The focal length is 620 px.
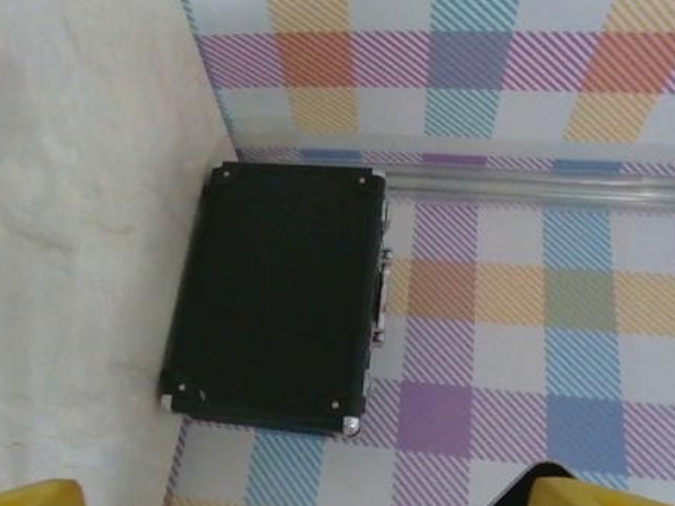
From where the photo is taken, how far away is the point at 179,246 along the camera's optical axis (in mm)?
669

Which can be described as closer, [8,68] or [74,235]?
[8,68]

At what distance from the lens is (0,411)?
0.382 meters

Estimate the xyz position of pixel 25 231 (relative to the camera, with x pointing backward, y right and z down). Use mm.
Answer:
(-400, -209, -15)

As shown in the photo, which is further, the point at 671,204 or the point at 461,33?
the point at 671,204

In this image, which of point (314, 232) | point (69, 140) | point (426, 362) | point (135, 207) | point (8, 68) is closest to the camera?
point (8, 68)

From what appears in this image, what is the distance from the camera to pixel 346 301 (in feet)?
2.100

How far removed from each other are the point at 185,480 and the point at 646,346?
23.54 inches

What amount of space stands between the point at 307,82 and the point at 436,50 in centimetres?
16.3

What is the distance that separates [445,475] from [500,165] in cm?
42.9

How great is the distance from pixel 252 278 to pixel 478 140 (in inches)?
14.86

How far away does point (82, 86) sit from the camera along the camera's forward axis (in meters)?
0.460

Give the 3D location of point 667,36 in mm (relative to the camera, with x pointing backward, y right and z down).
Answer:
(-666, 343, -225)

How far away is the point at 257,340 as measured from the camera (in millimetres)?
633

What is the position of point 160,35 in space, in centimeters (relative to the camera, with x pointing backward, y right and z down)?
(-59.5, -17.2, -21.1)

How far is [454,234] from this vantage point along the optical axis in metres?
0.880

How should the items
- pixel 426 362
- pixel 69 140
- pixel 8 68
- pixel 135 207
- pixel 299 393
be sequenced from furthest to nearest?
pixel 426 362 → pixel 299 393 → pixel 135 207 → pixel 69 140 → pixel 8 68

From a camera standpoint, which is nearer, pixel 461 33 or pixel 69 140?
pixel 69 140

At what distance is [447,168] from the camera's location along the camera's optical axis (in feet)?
2.939

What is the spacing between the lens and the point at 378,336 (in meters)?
0.663

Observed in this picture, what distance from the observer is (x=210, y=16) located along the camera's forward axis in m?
0.697

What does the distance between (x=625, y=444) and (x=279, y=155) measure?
0.593 metres
